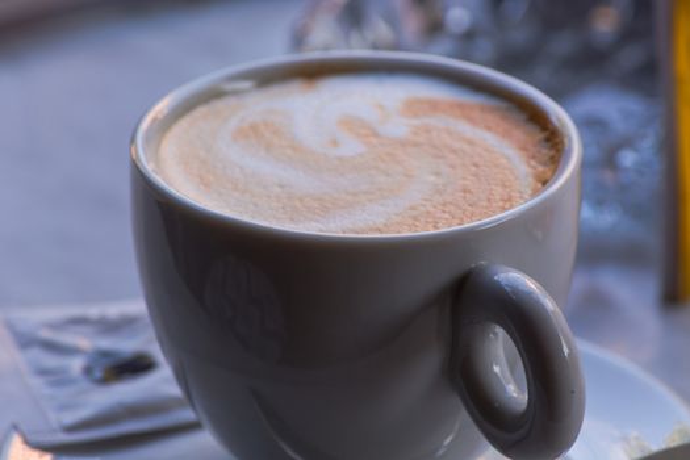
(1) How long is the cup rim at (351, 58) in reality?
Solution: approximately 89 millimetres
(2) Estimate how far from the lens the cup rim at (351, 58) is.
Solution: approximately 381 millimetres
